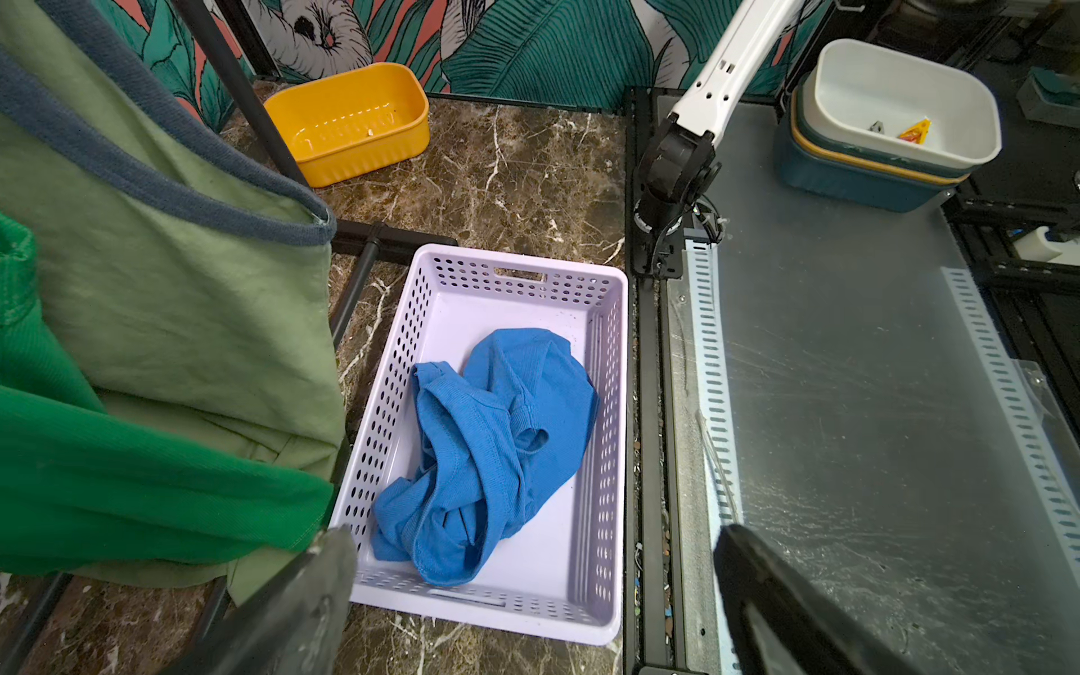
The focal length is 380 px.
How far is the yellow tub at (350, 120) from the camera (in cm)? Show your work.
Actual size ≈ 16.9 cm
Edge pixels: (336, 74), (369, 172)
Size in pixels = √((369 - 336)² + (172 - 74)²) = 103 px
Distance from the camera = focal length · actual size / size in pixels = 380 · 16.9 / 103 = 62.3 cm
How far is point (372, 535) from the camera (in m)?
0.393
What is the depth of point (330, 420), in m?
0.363
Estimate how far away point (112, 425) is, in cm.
18.7
